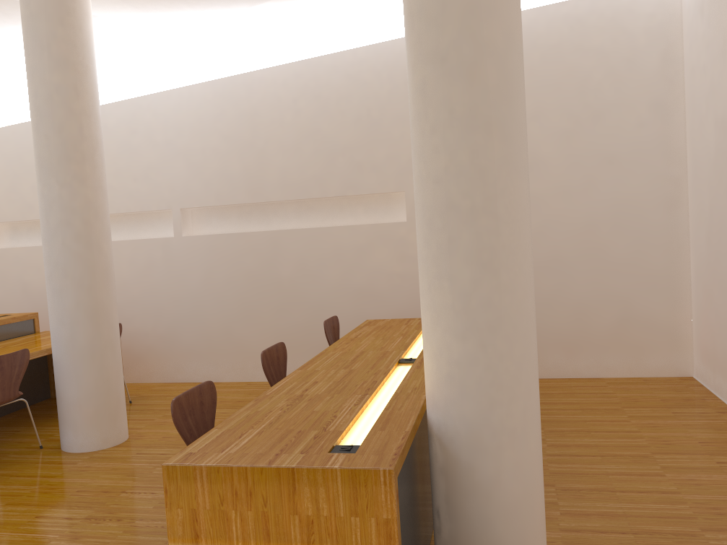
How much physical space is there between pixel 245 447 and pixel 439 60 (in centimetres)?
148

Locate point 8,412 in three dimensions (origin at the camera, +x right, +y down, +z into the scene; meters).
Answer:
(-2.94, 1.16, 5.29)

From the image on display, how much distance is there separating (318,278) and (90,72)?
2.47 meters

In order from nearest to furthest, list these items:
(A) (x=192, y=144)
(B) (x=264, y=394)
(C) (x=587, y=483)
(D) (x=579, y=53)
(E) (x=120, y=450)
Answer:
(B) (x=264, y=394) < (C) (x=587, y=483) < (E) (x=120, y=450) < (D) (x=579, y=53) < (A) (x=192, y=144)

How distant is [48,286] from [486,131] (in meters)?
3.20

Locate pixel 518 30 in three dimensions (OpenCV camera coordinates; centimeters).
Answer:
(55, -85, 226)

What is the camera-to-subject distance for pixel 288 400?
2.75 m

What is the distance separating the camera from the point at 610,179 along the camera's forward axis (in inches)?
202

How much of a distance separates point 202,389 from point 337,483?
1095mm

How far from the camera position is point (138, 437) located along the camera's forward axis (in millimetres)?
4410

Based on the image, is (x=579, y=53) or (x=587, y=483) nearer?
(x=587, y=483)

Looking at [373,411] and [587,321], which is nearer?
[373,411]

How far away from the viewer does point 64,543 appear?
2.89 metres

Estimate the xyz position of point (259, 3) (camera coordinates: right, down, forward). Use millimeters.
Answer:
(-845, -2188, 5194)

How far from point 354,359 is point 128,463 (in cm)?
158

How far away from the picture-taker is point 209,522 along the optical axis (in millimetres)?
2038

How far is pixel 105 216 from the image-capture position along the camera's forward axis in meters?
4.26

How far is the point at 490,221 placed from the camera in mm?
2208

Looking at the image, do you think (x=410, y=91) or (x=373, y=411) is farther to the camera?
(x=373, y=411)

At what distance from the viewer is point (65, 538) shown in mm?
2930

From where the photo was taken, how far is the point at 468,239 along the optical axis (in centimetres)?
222

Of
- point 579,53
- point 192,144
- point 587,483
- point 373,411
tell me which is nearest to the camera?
point 373,411

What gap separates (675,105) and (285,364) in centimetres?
363
